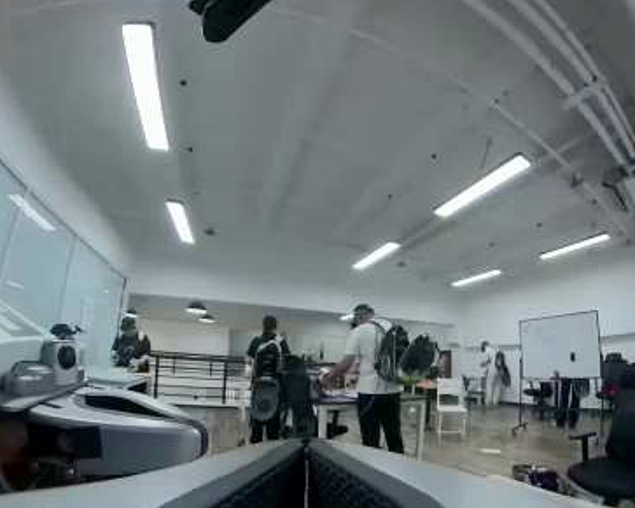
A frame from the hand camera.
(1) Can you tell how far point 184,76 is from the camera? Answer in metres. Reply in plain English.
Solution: It's about 2.4 meters away.
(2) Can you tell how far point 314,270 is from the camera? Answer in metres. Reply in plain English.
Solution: It's about 5.4 meters away.
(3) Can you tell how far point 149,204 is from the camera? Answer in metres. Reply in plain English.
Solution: It's about 4.1 meters away.
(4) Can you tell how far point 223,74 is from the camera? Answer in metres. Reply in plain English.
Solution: It's about 2.4 meters away.
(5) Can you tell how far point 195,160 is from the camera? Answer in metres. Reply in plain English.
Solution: It's about 3.5 meters away.
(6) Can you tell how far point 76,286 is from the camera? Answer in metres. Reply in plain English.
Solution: It's about 2.6 meters away.
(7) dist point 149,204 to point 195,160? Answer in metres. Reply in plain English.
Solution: roughly 1.4 meters
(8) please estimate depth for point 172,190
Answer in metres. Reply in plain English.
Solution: Estimated at 3.8 meters.
